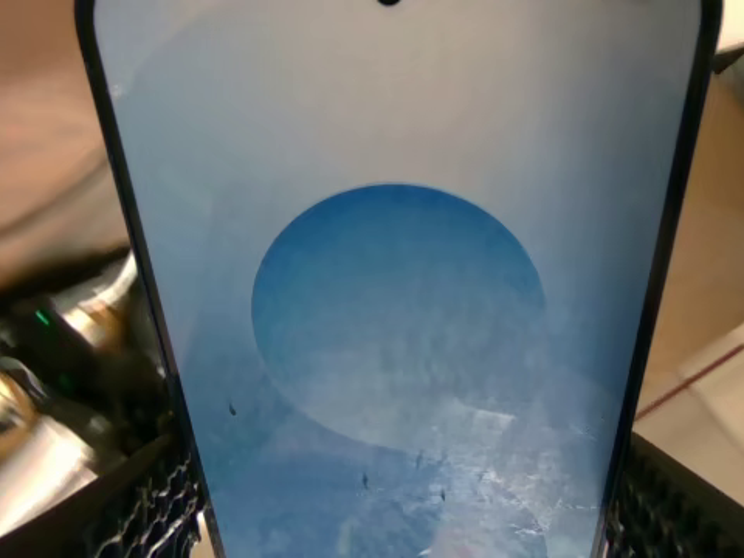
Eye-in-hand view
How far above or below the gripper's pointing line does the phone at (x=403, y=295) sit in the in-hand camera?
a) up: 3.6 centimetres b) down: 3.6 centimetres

a) up: 3.6 centimetres

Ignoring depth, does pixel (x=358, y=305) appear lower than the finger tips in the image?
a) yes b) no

b) no

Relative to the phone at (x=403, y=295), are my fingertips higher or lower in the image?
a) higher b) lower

b) lower

